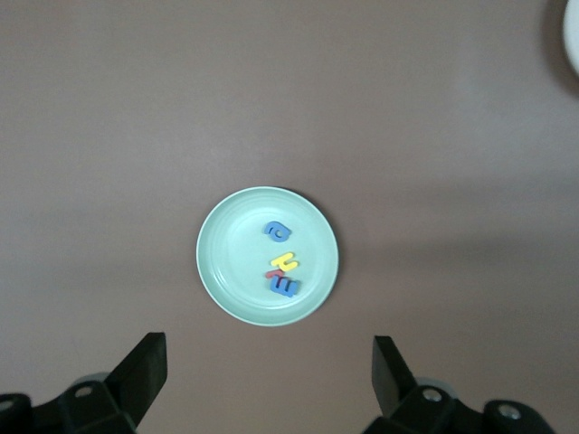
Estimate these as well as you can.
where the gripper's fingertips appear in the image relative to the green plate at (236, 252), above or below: Below.
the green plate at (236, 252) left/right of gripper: Left.
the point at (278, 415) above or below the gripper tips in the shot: Below.
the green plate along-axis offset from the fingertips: 34.9 centimetres.
